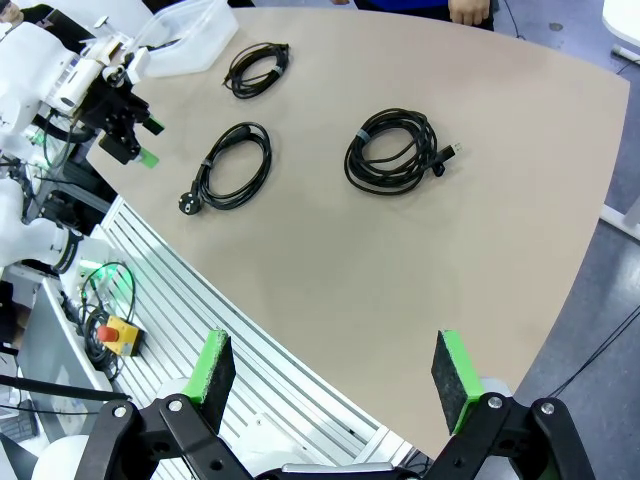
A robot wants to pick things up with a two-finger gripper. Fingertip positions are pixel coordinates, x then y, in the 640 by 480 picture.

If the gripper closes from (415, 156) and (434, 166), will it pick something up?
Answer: No

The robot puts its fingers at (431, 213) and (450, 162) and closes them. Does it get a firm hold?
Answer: No

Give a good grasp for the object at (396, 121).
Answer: [[400, 148], [450, 175]]

